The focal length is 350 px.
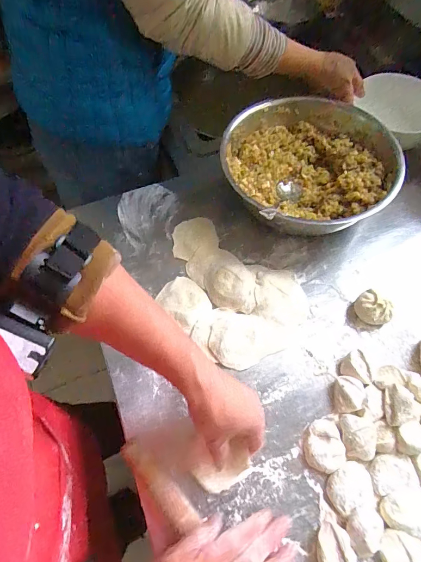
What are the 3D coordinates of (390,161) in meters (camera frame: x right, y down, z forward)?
(0.260, -0.172, 0.507)

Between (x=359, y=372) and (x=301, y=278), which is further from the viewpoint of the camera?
(x=301, y=278)

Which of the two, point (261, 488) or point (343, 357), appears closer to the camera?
point (261, 488)

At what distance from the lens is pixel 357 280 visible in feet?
1.65

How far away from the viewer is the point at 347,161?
55.3cm

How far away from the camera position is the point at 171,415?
42.4 cm

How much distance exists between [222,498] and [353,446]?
0.504 ft

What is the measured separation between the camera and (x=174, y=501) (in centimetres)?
35.6

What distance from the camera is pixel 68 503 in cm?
35.9

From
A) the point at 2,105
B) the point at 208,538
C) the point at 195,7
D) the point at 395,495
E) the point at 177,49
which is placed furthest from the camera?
the point at 2,105

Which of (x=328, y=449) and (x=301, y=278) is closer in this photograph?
(x=328, y=449)

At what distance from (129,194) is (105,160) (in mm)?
80

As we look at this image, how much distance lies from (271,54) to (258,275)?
0.32 m

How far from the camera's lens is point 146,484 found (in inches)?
14.16

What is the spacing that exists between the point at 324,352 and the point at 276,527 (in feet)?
0.67

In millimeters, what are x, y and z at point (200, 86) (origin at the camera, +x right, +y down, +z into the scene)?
(-17, -336, 609)

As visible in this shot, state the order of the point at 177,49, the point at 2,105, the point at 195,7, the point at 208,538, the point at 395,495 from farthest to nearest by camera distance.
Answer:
the point at 2,105 → the point at 177,49 → the point at 195,7 → the point at 395,495 → the point at 208,538

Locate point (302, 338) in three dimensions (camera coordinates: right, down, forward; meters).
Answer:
(0.121, 0.076, 0.463)

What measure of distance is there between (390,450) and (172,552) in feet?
0.82

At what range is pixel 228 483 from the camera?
385mm

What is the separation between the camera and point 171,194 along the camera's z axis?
0.58 meters

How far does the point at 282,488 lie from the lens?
38.3cm

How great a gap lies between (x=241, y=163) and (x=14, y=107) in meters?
0.36
